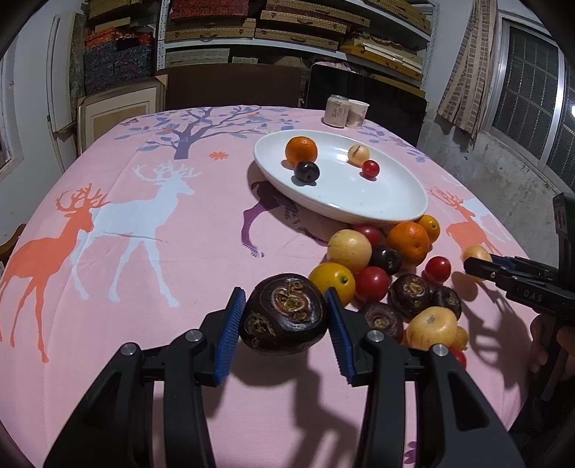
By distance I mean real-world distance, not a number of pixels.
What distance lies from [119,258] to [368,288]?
0.705ft

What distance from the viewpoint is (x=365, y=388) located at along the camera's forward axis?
120 millimetres

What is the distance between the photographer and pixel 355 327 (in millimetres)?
82

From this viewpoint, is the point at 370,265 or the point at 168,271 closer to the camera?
the point at 168,271

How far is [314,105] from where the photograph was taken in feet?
4.057

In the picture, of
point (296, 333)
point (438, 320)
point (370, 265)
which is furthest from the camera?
point (370, 265)

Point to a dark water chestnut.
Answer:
[284, 314]

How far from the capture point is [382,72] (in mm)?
1207

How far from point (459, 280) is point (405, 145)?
49.5 centimetres

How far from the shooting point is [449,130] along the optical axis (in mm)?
1251

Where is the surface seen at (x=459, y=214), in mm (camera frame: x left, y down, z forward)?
(-324, -39, 330)

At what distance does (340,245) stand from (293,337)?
99 mm

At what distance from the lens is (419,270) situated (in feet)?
0.699

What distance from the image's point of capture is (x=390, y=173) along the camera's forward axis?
0.351m

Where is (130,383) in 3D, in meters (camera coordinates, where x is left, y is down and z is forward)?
(0.049, 0.047, 0.045)

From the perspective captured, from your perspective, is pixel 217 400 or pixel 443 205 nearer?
pixel 217 400

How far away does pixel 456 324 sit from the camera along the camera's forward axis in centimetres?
12.6

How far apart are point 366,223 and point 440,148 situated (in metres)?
1.773
